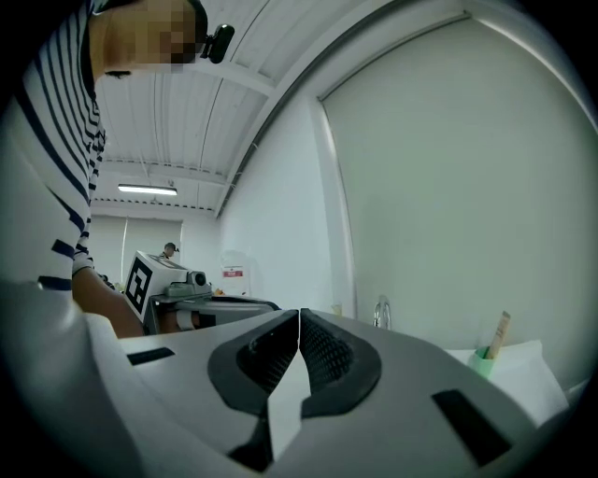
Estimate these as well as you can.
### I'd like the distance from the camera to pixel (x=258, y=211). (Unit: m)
1.33

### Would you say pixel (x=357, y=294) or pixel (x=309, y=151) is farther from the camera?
pixel (x=309, y=151)

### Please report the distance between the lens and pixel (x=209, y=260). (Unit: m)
3.35

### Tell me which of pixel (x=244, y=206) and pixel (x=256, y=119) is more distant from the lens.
pixel (x=244, y=206)

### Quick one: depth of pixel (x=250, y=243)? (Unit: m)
1.42

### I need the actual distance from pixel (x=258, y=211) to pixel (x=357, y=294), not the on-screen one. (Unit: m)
1.11

